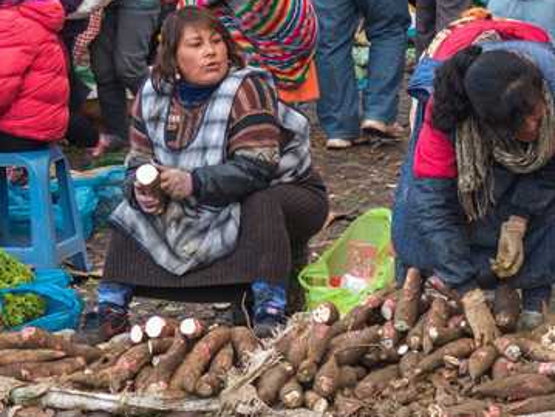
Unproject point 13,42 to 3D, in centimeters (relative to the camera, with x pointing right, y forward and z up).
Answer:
(-116, 790, 73)

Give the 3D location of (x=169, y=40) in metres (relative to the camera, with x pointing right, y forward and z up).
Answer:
(-0.41, 6.81, 0.64)

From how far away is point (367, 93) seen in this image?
10773mm

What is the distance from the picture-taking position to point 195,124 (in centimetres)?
682

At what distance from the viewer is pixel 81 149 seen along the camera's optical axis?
10.7 meters

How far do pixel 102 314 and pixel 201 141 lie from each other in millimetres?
755

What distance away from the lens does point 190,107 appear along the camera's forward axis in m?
6.84

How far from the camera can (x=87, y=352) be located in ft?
21.4

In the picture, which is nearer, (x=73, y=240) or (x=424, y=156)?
(x=424, y=156)

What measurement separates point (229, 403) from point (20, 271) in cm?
159

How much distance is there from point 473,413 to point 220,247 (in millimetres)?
1364

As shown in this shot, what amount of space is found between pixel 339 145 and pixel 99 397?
469 cm

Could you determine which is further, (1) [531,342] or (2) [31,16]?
(2) [31,16]

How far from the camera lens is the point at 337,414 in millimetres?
5968

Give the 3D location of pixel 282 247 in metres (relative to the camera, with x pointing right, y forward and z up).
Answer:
(0.02, 6.76, -0.15)

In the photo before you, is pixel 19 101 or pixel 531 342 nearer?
pixel 531 342

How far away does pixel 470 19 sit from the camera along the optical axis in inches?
268

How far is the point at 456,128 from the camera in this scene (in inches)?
244

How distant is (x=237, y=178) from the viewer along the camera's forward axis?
665cm

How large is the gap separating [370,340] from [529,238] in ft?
2.39

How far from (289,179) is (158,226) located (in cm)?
55
